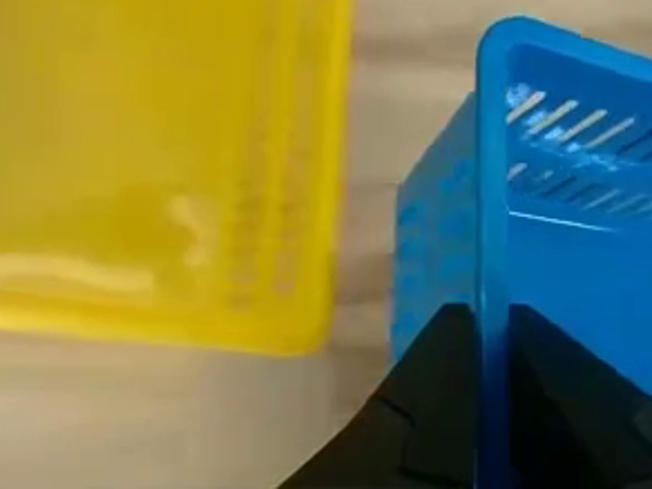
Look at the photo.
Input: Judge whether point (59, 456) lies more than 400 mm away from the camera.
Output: nope
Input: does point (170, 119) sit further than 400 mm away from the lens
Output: nope
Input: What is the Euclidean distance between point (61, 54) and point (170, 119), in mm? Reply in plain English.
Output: My estimate is 35 mm.
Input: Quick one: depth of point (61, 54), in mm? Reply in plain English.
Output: It's 224 mm away.
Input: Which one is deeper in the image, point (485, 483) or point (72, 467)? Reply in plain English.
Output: That's point (72, 467).
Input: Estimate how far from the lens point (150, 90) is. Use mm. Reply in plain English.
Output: Looks like 233 mm.
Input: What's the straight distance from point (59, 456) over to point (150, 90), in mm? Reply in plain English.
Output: About 108 mm, straight-line.
